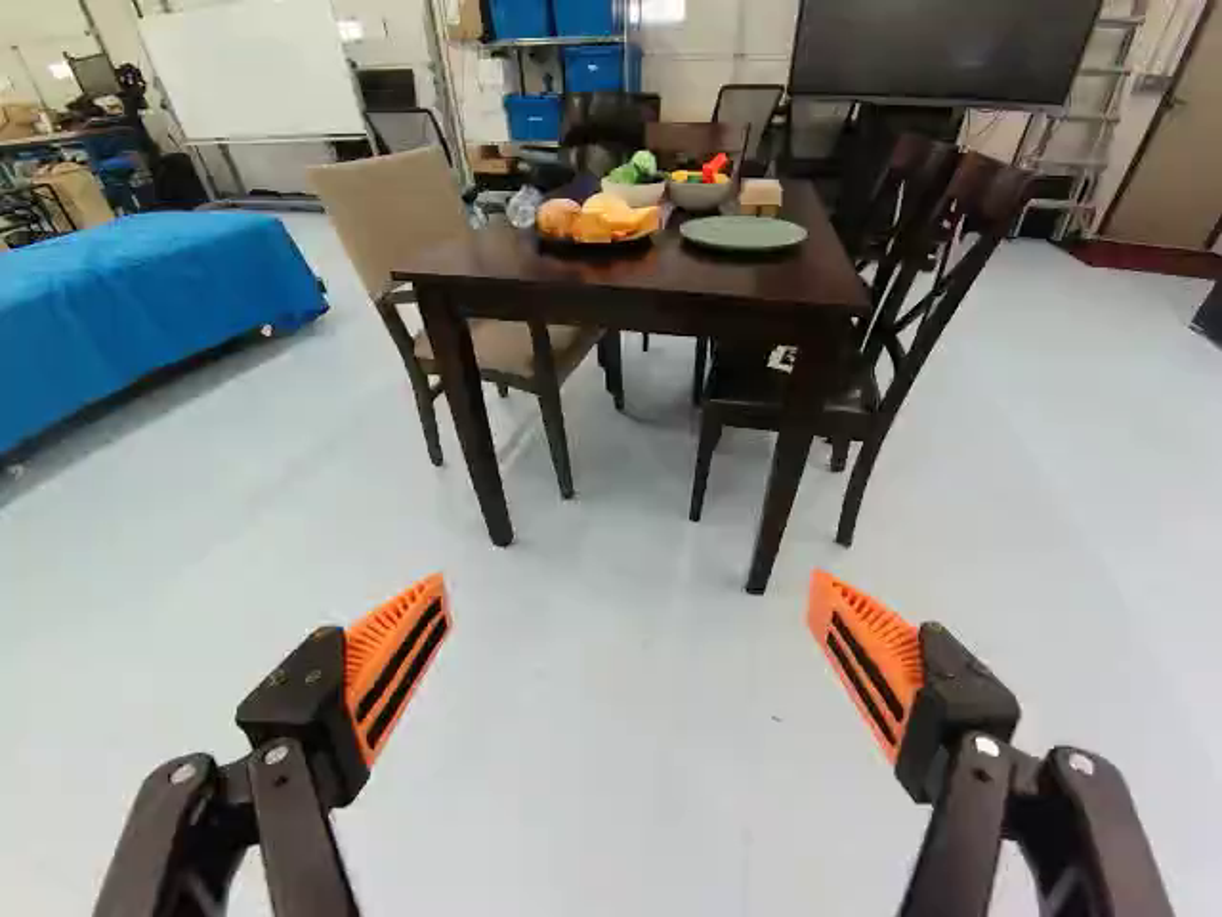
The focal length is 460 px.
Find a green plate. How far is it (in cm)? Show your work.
Pixel: (728, 234)
Edge pixels: (682, 234), (806, 234)
Apparent span = 806 - 682 = 124 px
Actual span ≈ 24.8 cm
Depth = focal length × actual span / apparent span = 460 × 24.8 / 124 = 92.0 cm
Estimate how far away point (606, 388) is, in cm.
177.9
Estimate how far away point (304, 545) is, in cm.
122.4
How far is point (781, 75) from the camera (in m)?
3.548
